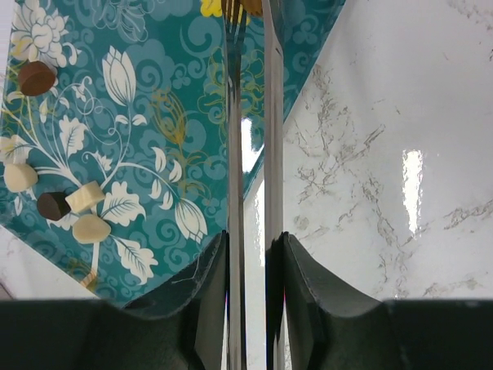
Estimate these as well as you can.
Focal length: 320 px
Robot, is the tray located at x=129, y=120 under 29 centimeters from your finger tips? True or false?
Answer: true
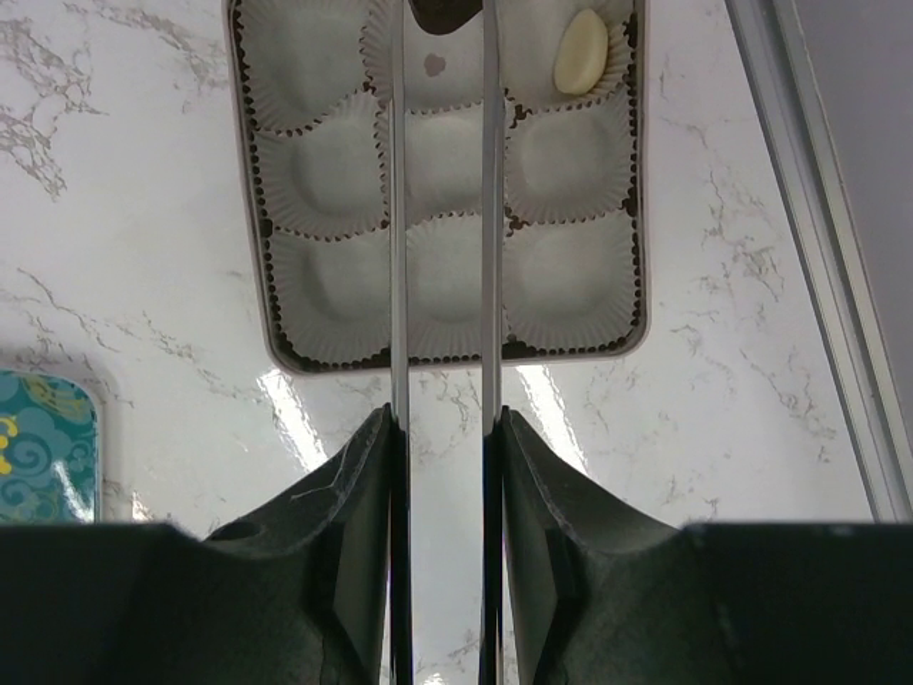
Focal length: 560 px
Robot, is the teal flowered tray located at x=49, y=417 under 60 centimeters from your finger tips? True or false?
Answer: true
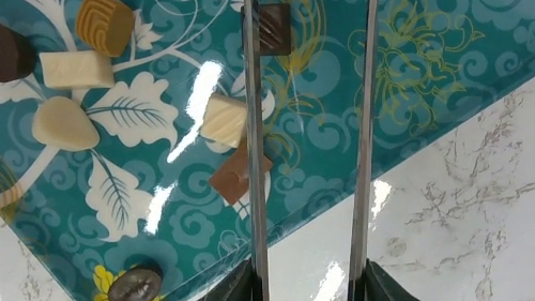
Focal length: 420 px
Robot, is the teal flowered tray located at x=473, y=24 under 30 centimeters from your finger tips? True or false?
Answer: true
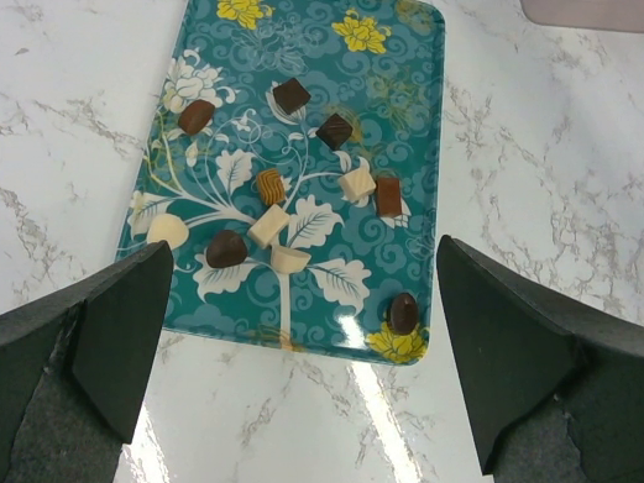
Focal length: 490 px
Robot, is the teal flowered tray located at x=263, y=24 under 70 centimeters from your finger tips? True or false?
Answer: true
